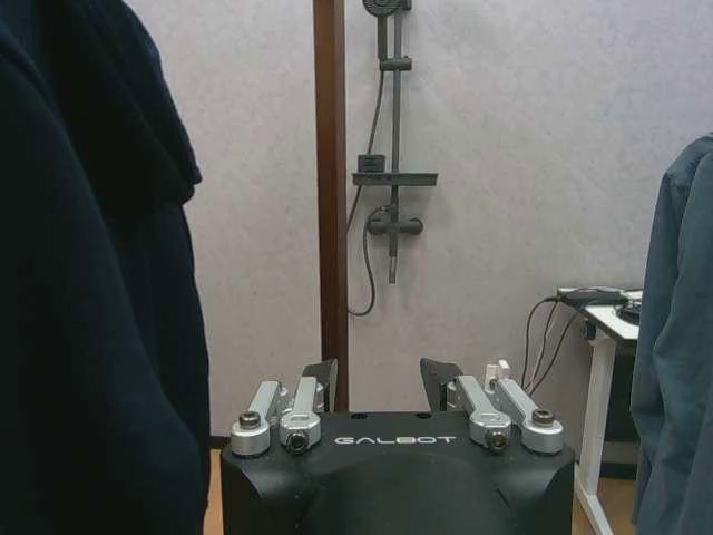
1. What's the distance from my viewpoint to the spot at (599, 260)? No need to be exact.
1.5 m or so.
2. What's the distance from my viewpoint to the spot at (634, 282)? No need to be exact.
1.5 m or so.
3. What's the distance from my viewpoint to the spot at (613, 326)? No need to be exact.
1.1 m or so.
4. What's the distance from my viewpoint to the spot at (453, 280)? No need to be exact.
1.6 m or so.
5. What's the distance from my viewpoint to the spot at (247, 288)? No need to be exact.
1.7 m or so.
6. What's the distance from my viewpoint to the spot at (584, 399)? No need to be exact.
1.6 m or so.
7. From the camera, how far is the spot at (467, 146)? No need to be exact.
About 1.5 m.
